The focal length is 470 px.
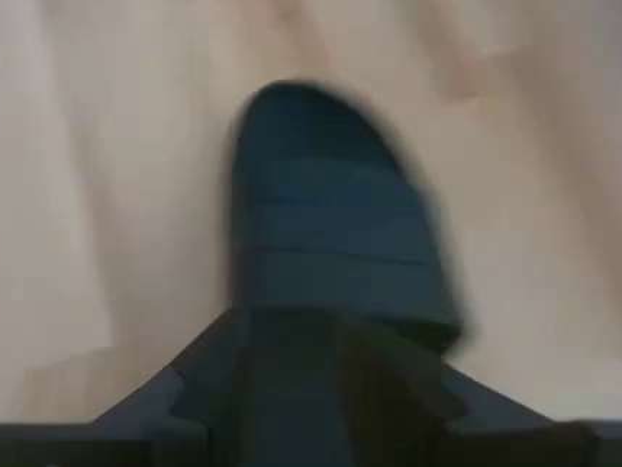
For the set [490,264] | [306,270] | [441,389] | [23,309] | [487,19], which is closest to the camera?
[441,389]

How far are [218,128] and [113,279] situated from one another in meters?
0.092

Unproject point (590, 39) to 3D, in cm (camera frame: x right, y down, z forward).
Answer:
(17.6, -12.3, 32.3)

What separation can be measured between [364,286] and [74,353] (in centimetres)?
12.4

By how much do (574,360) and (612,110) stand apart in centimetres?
15.7

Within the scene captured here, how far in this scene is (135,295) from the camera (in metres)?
0.201

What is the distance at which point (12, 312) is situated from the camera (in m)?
0.185

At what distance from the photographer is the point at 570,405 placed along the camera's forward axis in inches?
9.53

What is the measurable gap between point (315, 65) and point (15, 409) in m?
0.222

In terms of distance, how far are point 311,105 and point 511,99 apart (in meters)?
0.140

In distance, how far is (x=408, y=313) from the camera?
6.62 inches

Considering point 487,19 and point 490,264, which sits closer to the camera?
point 490,264

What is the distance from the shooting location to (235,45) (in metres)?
0.254

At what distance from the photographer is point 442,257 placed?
0.188 metres

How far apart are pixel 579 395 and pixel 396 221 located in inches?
5.54

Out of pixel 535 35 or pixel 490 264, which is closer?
pixel 490 264

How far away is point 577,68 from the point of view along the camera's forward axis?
312 millimetres

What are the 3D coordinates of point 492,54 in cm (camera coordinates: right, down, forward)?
(10.7, -10.8, 29.8)

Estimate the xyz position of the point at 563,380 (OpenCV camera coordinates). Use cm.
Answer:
(12.2, 7.2, 24.5)

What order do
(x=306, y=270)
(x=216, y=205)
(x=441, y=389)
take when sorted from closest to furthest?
(x=441, y=389) < (x=306, y=270) < (x=216, y=205)

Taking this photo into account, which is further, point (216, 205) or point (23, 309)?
point (216, 205)

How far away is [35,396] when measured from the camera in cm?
17.8

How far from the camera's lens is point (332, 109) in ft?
0.714
